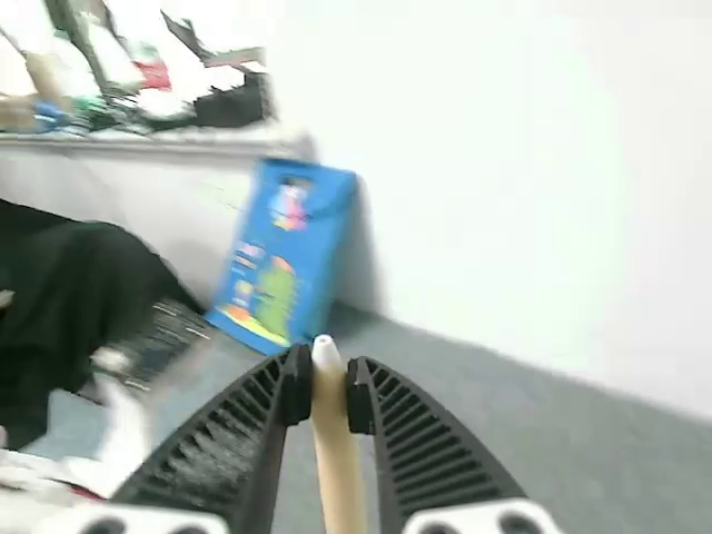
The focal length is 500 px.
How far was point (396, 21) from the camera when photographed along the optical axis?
0.529 metres

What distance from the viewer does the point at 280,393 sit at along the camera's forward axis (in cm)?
11.0

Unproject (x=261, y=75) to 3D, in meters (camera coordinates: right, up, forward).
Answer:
(-0.151, 0.278, 0.726)

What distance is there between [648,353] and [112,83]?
3.775ft

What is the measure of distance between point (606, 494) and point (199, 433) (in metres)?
0.454

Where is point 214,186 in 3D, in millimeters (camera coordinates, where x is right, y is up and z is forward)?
(-281, 150, 926)

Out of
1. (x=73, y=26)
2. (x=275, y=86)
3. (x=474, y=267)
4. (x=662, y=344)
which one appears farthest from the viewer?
(x=73, y=26)

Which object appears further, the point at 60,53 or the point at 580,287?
the point at 60,53

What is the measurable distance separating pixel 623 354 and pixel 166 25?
2.895ft

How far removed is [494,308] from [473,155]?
187mm

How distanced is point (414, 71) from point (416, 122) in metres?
0.054

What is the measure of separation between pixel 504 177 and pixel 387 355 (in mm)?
286

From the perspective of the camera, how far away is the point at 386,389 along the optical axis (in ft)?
0.379

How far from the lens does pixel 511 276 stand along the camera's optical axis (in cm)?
56.7

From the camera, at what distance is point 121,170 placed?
1150 millimetres

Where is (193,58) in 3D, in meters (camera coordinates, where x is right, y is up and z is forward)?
(-0.303, 0.366, 0.882)

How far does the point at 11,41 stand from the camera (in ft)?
4.152

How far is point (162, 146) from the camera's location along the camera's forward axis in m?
0.978

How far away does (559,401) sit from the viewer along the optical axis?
54.9cm

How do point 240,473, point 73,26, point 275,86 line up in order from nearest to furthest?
point 240,473
point 275,86
point 73,26

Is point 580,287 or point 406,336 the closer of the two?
point 580,287

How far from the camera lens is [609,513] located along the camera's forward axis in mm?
423
